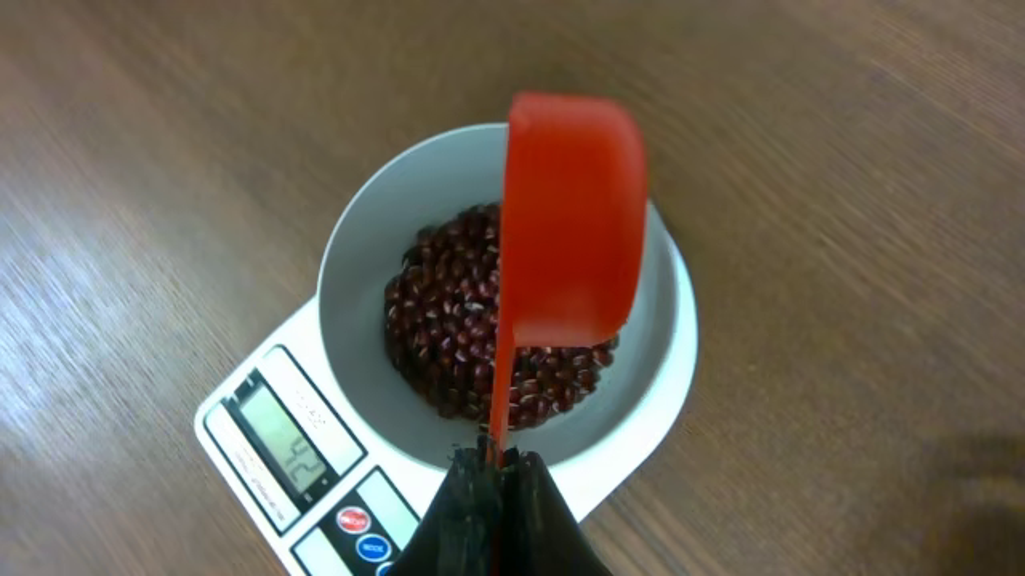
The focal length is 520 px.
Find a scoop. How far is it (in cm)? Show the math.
Position in the image: (574, 194)
Opposite edges: (500, 277), (635, 287)
Size in pixels = √((635 - 500)² + (287 - 277)²) = 135 px
Physical size ≈ 2.6 cm
Depth = focal length × physical size / size in pixels = 520 × 2.6 / 135 = 10.0 cm
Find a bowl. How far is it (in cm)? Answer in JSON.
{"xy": [442, 176], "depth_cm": 20.1}
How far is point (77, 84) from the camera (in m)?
0.318
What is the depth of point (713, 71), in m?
0.278
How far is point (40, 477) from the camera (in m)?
0.262
